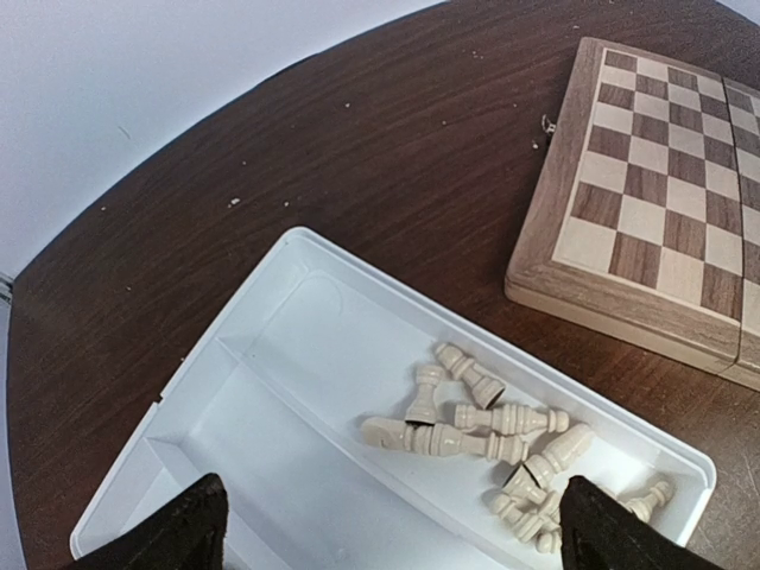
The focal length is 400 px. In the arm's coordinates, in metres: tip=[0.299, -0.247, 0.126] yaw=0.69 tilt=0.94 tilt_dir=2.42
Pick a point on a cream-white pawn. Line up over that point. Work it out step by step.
Cream-white pawn: at (439, 439)
Going straight down, the gripper lands at: (437, 500)
Error right in the image ≈ 0.004 m
Error up in the image ≈ 0.029 m
Image right, in the arm's axes = (cos(yaw), sin(yaw)) = (cos(0.69), sin(0.69)) = (0.771, 0.637)
Image up, in the arm's axes = (-sin(yaw), cos(yaw)) = (-0.637, 0.771)
Move = error right · image right + error up · image up = 0.004 · (0.771, 0.637) + 0.029 · (-0.637, 0.771) = (-0.015, 0.025) m
Target = tip + move = (0.299, -0.247) + (-0.015, 0.025) = (0.284, -0.222) m
Distance to move = √((-0.015)² + 0.025²) = 0.029 m
Lined up before the move (within 0.02 m)? 0.029 ≥ 0.02, so no
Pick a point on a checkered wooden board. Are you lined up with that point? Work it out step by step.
Checkered wooden board: at (658, 220)
Going straight down, the gripper lands at: (437, 500)
Error right in the image ≈ 0.147 m
Error up in the image ≈ 0.142 m
Image right, in the arm's axes = (cos(yaw), sin(yaw)) = (cos(0.69), sin(0.69)) = (0.771, 0.637)
Image up, in the arm's axes = (-sin(yaw), cos(yaw)) = (-0.637, 0.771)
Move = error right · image right + error up · image up = 0.147 · (0.771, 0.637) + 0.142 · (-0.637, 0.771) = (0.023, 0.203) m
Target = tip + move = (0.299, -0.247) + (0.023, 0.203) = (0.322, -0.044) m
Distance to move = √(0.023² + 0.203²) = 0.204 m
Lined up (within 0.02 m)? 0.204 ≥ 0.02, so no
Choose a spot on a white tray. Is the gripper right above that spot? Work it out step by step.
White tray: at (312, 350)
Going straight down, the gripper lands at: (437, 500)
Error right in the image ≈ -0.073 m
Error up in the image ≈ 0.087 m
Image right, in the arm's axes = (cos(yaw), sin(yaw)) = (cos(0.69), sin(0.69)) = (0.771, 0.637)
Image up, in the arm's axes = (-sin(yaw), cos(yaw)) = (-0.637, 0.771)
Move = error right · image right + error up · image up = -0.073 · (0.771, 0.637) + 0.087 · (-0.637, 0.771) = (-0.112, 0.021) m
Target = tip + move = (0.299, -0.247) + (-0.112, 0.021) = (0.187, -0.226) m
Distance to move = √((-0.112)² + 0.021²) = 0.114 m
Lined up (within 0.02 m)? 0.114 ≥ 0.02, so no
